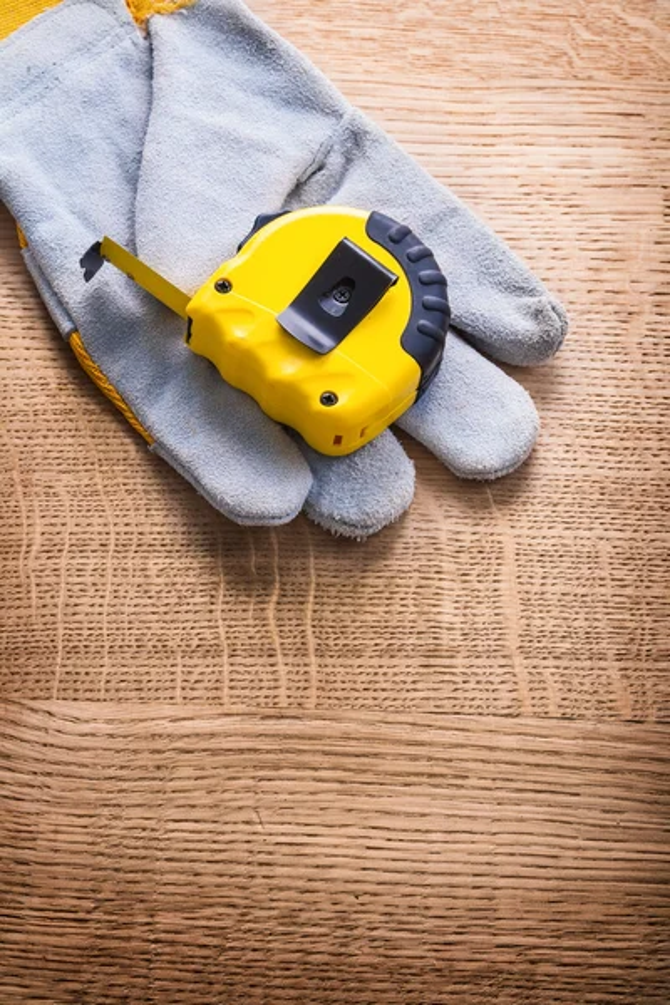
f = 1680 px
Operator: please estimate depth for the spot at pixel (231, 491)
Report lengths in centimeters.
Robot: Its depth is about 49.1 cm.
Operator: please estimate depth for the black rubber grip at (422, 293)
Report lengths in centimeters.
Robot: Its depth is about 49.5 cm.
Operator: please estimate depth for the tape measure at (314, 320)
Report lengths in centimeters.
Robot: Its depth is about 48.8 cm.
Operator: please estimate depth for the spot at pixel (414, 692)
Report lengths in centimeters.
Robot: Its depth is about 49.4 cm.
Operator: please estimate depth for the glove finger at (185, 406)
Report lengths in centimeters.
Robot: Its depth is about 50.3 cm.
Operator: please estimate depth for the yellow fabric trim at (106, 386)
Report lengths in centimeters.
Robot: Its depth is about 51.1 cm.
